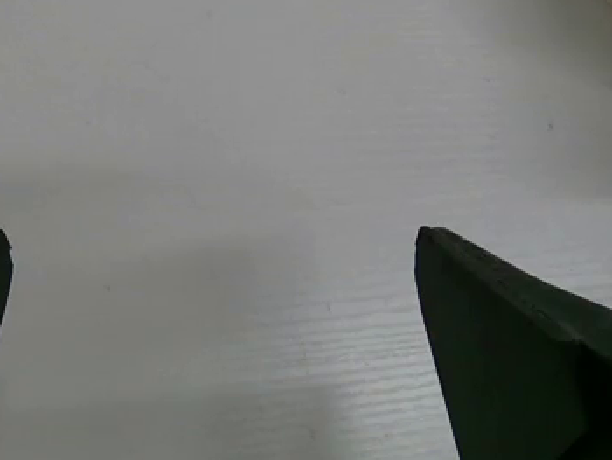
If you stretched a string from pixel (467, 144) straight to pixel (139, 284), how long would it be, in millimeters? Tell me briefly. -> Pixel (467, 144) and pixel (139, 284) sit about 120 millimeters from each other.
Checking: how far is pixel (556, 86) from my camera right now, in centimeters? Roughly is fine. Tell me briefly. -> The estimated depth of pixel (556, 86) from the camera is 26 centimeters.
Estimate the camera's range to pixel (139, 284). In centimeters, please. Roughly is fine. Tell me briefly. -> Pixel (139, 284) lies at roughly 20 centimeters from the camera.
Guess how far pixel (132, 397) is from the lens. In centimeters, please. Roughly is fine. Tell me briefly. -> The distance between the lens and pixel (132, 397) is 19 centimeters.
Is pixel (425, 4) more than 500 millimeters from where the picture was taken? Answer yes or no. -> No.
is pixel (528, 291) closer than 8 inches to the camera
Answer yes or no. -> Yes.
